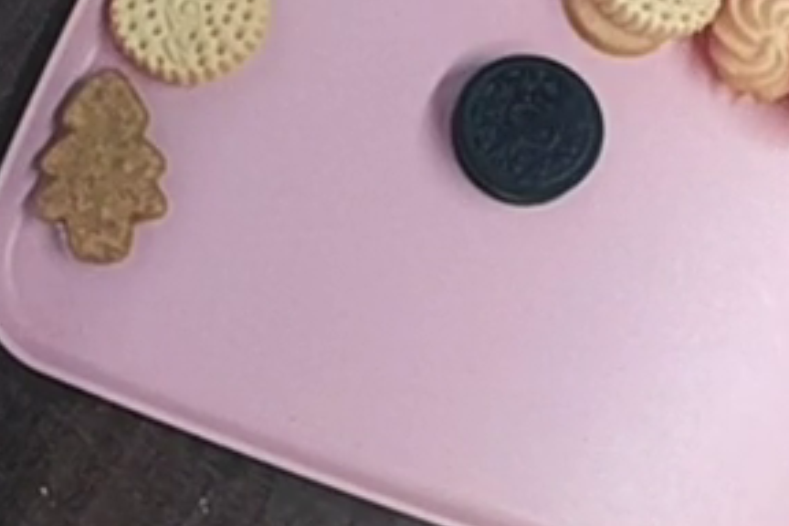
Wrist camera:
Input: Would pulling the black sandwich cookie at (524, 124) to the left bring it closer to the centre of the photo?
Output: yes
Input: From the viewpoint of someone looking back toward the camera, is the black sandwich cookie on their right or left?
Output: left
